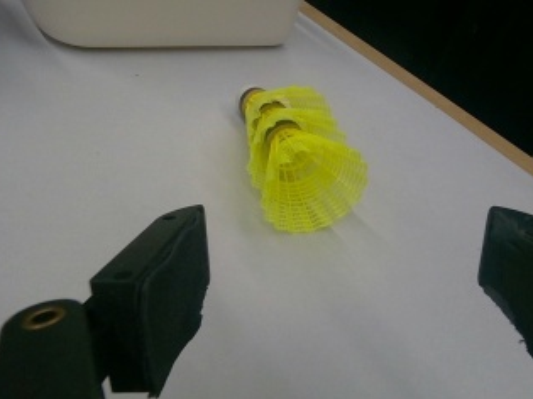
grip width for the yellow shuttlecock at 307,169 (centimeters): 7
